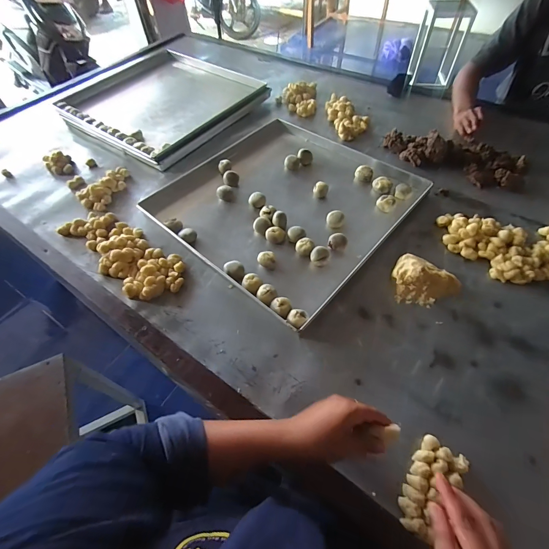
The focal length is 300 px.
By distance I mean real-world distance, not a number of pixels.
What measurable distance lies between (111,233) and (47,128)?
593 millimetres

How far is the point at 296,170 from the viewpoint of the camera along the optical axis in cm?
81.7

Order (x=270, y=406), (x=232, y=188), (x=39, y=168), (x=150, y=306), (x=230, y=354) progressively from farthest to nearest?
(x=39, y=168)
(x=232, y=188)
(x=150, y=306)
(x=230, y=354)
(x=270, y=406)

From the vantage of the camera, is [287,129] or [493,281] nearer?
[493,281]

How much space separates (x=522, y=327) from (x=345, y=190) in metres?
0.466

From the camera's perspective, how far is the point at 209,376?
507mm

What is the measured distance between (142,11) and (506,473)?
2.624m

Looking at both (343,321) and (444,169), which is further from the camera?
(444,169)

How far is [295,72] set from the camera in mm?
1246

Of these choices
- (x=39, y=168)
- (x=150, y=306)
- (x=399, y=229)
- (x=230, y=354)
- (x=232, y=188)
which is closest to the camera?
(x=230, y=354)

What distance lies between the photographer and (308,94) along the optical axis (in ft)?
3.357

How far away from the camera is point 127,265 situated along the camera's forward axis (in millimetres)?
645

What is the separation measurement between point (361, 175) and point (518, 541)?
72.1 cm

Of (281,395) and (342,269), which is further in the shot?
(342,269)

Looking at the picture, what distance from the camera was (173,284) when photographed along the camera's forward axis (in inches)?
23.76

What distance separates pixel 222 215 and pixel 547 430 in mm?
709

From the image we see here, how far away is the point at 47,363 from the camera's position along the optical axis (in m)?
0.742

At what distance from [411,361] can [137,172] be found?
2.642 feet

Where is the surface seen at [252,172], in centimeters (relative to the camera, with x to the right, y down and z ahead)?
(-5.7, -27.0, 80.1)

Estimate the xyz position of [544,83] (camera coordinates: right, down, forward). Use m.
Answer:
(0.852, -0.601, 0.958)

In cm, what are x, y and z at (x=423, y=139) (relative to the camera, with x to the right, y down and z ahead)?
(39.6, -35.7, 80.7)

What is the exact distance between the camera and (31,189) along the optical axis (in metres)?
0.829

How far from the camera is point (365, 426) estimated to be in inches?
15.08
